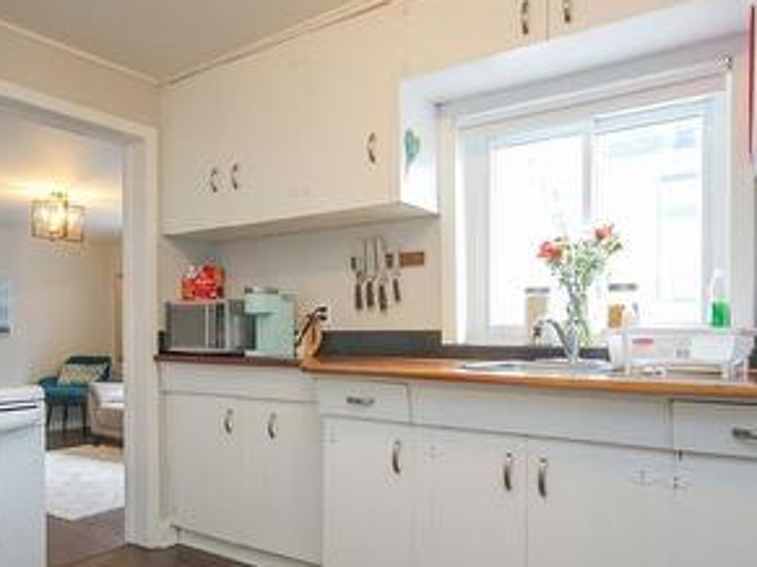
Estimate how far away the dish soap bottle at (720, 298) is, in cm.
185.0
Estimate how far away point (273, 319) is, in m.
2.81
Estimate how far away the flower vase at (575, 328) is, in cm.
214.5
